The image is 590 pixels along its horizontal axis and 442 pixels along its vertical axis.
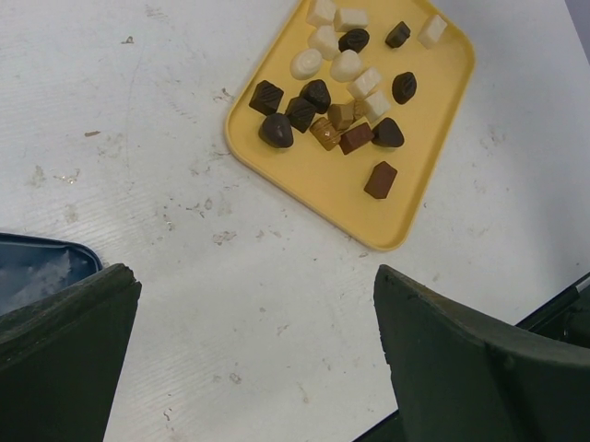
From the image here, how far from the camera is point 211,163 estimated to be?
359 mm

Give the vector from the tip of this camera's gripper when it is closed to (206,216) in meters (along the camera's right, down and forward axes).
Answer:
(-0.062, -0.022, 0.202)

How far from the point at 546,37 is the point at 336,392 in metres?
0.581

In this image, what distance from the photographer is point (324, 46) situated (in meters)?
0.413

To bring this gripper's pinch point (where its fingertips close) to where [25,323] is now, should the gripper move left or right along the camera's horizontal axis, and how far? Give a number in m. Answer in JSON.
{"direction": "left", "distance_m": 0.044}

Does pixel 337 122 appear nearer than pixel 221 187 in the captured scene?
No

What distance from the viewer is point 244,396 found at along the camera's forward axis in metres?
0.342

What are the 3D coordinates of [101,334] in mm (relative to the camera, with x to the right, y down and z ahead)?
(-57, 34, 113)

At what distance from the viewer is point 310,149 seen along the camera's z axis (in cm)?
40.2

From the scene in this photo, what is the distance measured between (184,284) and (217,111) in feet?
0.530

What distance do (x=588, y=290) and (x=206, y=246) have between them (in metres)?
0.510

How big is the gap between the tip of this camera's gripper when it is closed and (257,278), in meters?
0.217

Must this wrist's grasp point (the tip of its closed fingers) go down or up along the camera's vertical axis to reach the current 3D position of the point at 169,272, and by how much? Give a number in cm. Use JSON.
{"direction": "down", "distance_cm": 2.4}

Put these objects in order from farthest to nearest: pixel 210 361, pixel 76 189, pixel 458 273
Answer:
1. pixel 458 273
2. pixel 210 361
3. pixel 76 189

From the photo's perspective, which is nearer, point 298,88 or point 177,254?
point 177,254

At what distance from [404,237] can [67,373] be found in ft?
1.224

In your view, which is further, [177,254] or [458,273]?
[458,273]

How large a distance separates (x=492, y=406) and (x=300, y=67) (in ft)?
1.237

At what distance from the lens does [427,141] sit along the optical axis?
18.55 inches

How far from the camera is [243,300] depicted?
1.160ft

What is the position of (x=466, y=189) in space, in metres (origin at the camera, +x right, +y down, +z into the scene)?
(0.202, -0.038, 0.490)

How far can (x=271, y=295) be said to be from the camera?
1.200ft

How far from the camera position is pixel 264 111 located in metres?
0.382

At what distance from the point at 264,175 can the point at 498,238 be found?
311mm

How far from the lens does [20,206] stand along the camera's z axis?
288 millimetres

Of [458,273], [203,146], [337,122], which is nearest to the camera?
[203,146]

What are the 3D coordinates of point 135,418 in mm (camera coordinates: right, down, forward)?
(-126, 156, 302)
